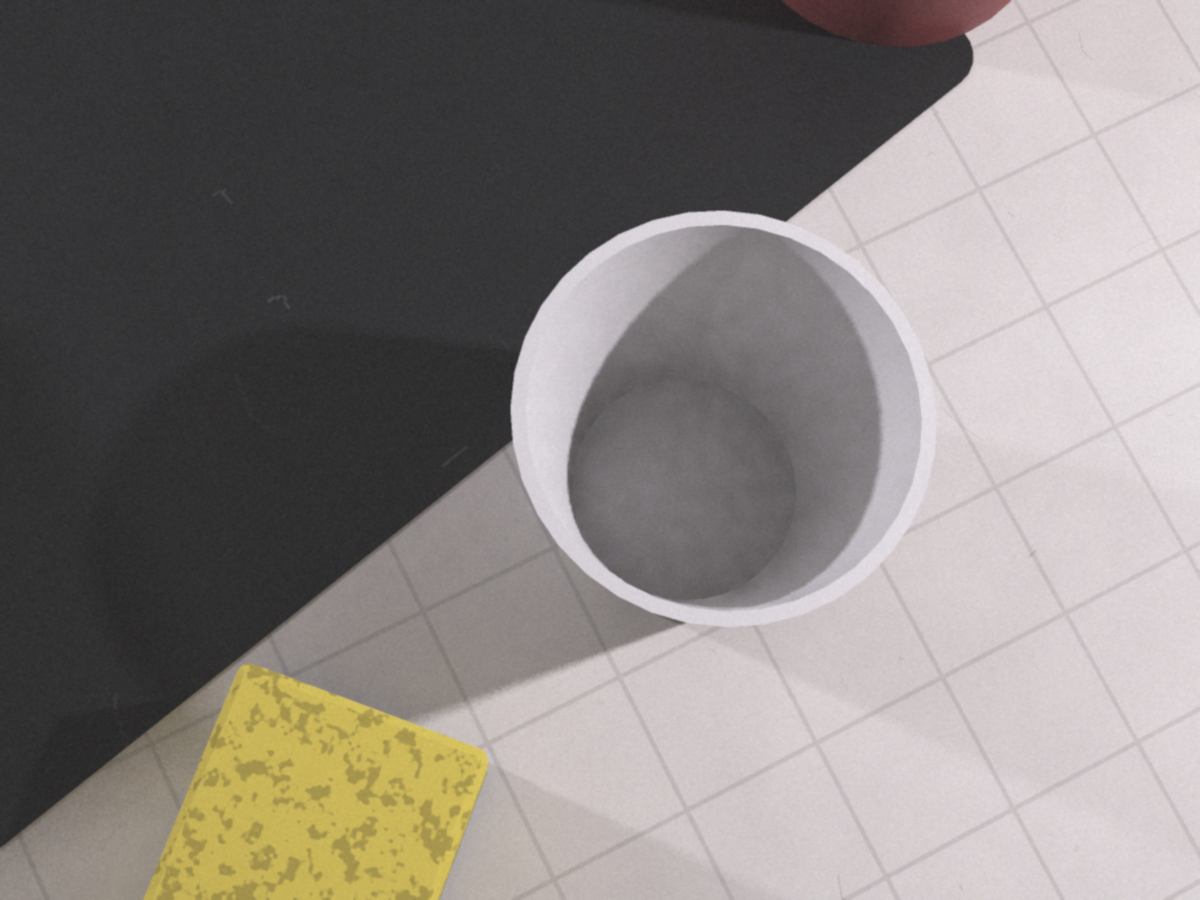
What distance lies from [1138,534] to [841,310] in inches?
4.43

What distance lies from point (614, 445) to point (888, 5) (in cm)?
12.8

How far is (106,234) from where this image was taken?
444 mm

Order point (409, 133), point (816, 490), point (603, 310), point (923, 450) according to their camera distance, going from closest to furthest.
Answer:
point (923, 450) < point (603, 310) < point (816, 490) < point (409, 133)

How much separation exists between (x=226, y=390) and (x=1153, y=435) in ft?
0.745

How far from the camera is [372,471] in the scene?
1.427 feet

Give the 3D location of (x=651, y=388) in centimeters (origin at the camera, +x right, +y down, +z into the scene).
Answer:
(1.2, -1.5, 44.0)

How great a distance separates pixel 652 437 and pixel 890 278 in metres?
0.074

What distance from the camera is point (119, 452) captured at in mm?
432

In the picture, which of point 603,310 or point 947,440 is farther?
point 947,440

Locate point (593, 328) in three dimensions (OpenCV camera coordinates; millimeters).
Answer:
(-1, -26, 392)

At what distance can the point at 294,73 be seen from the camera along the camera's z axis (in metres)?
0.456

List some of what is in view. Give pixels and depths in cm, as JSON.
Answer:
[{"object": "cup", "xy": [723, 418], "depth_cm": 44.0}]

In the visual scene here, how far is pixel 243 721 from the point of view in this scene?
38.2cm

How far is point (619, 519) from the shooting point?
432 mm

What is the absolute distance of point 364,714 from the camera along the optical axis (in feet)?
1.261

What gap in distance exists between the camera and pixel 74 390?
17.11 inches

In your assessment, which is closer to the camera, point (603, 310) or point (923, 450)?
point (923, 450)
